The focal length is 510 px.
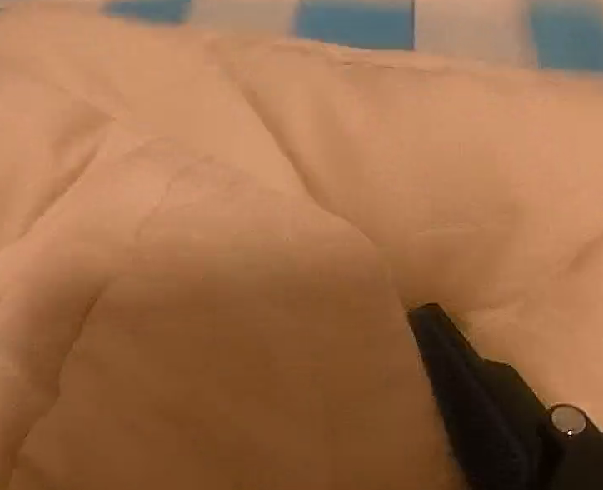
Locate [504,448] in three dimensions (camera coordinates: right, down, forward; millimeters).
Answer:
(36, 35, 78)

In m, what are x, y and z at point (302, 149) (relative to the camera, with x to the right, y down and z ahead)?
(0.001, -0.025, 0.135)

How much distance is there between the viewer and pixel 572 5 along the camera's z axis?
213 mm

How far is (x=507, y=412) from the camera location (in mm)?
82

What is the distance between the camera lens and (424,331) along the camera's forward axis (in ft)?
0.357

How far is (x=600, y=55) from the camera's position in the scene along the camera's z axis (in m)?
0.196

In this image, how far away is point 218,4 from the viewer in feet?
0.730

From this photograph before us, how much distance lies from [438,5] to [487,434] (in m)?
0.203

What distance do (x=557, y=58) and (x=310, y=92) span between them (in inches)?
5.21

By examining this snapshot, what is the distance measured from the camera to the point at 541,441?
76mm

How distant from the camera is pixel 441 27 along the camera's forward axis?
8.45 inches

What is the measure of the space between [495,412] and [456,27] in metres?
0.186

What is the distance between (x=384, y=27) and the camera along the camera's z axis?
218 millimetres

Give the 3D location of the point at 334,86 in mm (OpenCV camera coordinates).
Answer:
(11, -46, 145)

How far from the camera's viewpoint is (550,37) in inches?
8.04
